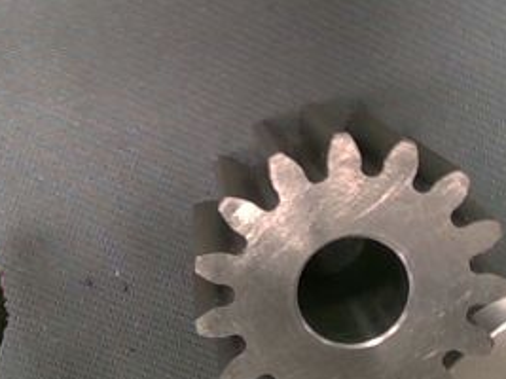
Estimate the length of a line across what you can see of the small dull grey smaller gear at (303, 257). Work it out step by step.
Physical span ≈ 3.9 cm
Endpoints: (215, 203), (461, 353)
Apparent span = √((461 - 215)² + (353 - 203)²) = 288 px
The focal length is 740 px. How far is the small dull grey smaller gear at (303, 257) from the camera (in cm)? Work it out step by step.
Distance from the camera = focal length × physical span / apparent span = 740 × 3.9 / 288 = 10.0 cm
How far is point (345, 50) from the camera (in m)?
0.120
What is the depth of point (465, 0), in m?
0.120
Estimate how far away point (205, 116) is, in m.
0.120
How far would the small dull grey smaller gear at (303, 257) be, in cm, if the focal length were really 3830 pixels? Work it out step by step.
Distance from the camera = focal length × physical span / apparent span = 3830 × 3.9 / 288 = 51.9 cm
